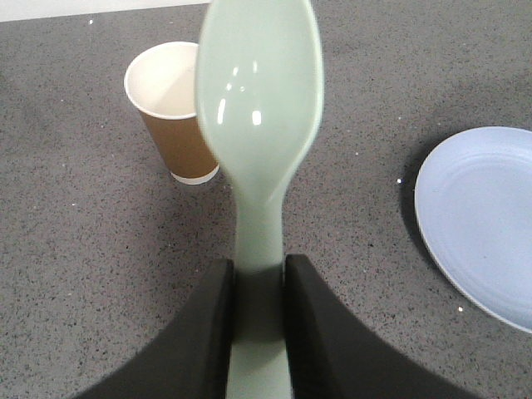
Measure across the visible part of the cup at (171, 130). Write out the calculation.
Physical span: about 13.6 cm
Endpoints: (157, 46), (180, 181)
Apparent span = sqrt((180 - 157)^2 + (181 - 46)^2) = 137 px
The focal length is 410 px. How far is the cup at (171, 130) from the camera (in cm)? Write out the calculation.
Depth = focal length * physical span / apparent span = 410 * 13.6 / 137 = 40.7 cm
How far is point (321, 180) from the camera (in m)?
0.443
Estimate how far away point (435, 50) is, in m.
0.552
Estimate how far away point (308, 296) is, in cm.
9.2
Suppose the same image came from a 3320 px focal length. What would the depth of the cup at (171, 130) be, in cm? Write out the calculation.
Depth = focal length * physical span / apparent span = 3320 * 13.6 / 137 = 329.6 cm
